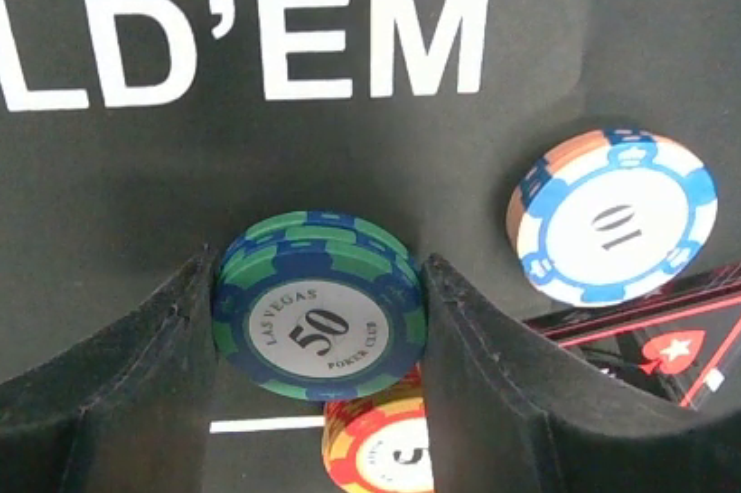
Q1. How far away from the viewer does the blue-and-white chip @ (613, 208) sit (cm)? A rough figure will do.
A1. 14 cm.

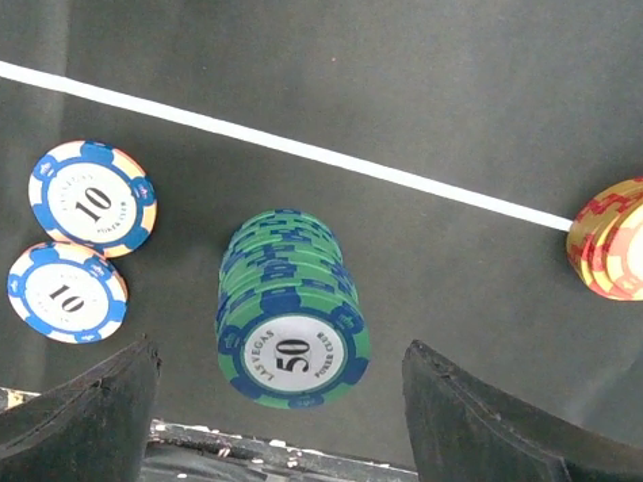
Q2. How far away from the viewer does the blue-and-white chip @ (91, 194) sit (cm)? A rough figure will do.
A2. 17 cm.

